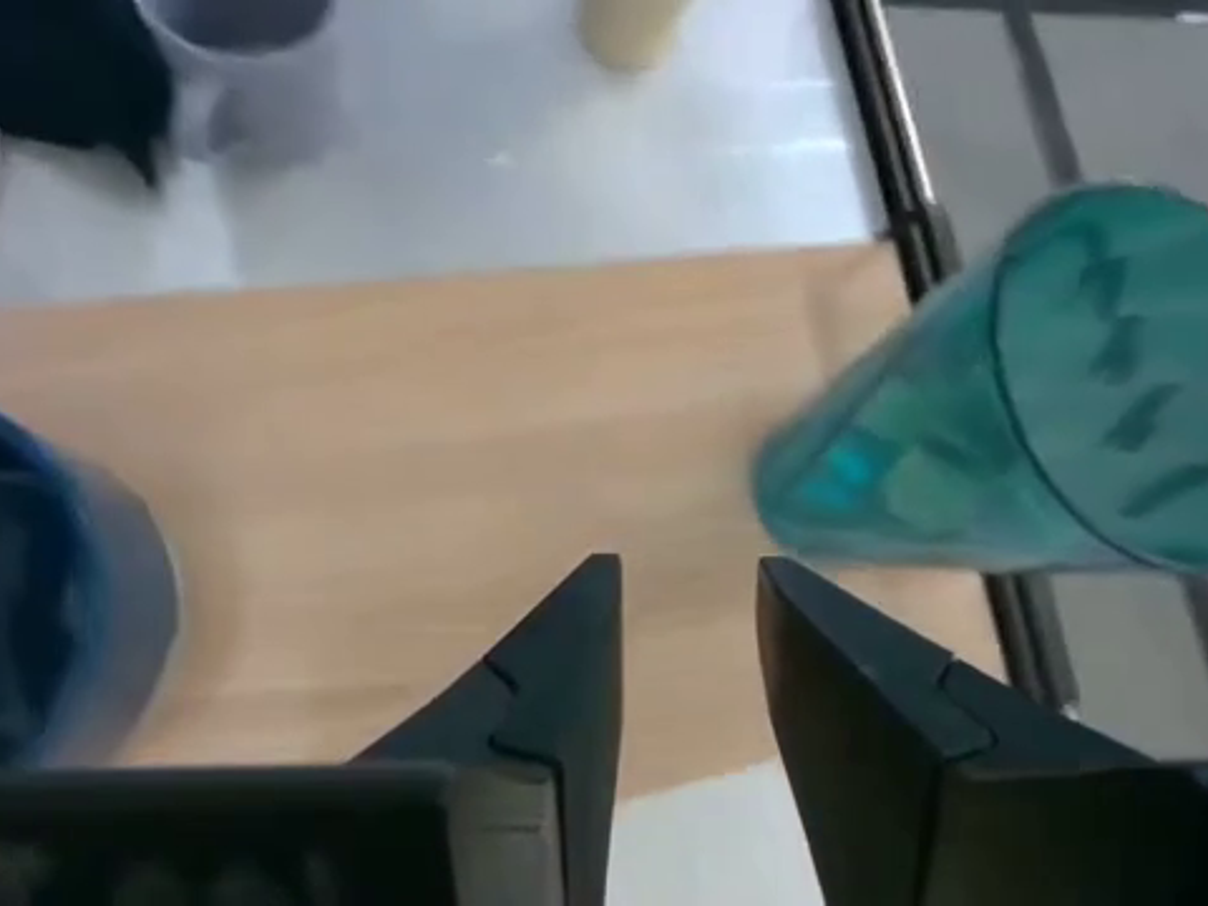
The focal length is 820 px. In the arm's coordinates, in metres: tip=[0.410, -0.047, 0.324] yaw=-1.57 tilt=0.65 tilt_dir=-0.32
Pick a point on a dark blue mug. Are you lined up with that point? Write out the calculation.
Dark blue mug: pixel (1, 564)
Going straight down, the gripper lands at: (540, 637)
Error right in the image ≈ -0.179 m
Error up in the image ≈ 0.022 m
Image right, in the arm's axes = (cos(yaw), sin(yaw)) = (cos(-1.57), sin(-1.57)) = (0.001, -1.000)
Image up, in the arm's axes = (-sin(yaw), cos(yaw)) = (1.000, 0.001)
Move = error right × image right + error up × image up = -0.179 × (0.001, -1.000) + 0.022 × (1.000, 0.001) = (0.022, 0.179) m
New position = tip + move = (0.410, -0.047) + (0.022, 0.179) = (0.432, 0.132) m
Length of the move = √(0.022² + 0.179²) = 0.180 m
Lined up (within 0.02 m)? 0.180 ≥ 0.02, so no
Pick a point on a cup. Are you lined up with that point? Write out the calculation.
Cup: pixel (1075, 426)
Going straight down, the gripper lands at: (540, 637)
Error right in the image ≈ 0.138 m
Error up in the image ≈ 0.056 m
Image right, in the arm's axes = (cos(yaw), sin(yaw)) = (cos(-1.57), sin(-1.57)) = (0.001, -1.000)
Image up, in the arm's axes = (-sin(yaw), cos(yaw)) = (1.000, 0.001)
Move = error right × image right + error up × image up = 0.138 × (0.001, -1.000) + 0.056 × (1.000, 0.001) = (0.056, -0.138) m
New position = tip + move = (0.410, -0.047) + (0.056, -0.138) = (0.466, -0.185) m
Length of the move = √(0.056² + (-0.138)²) = 0.149 m
Lined up (within 0.02 m)? 0.149 ≥ 0.02, so no
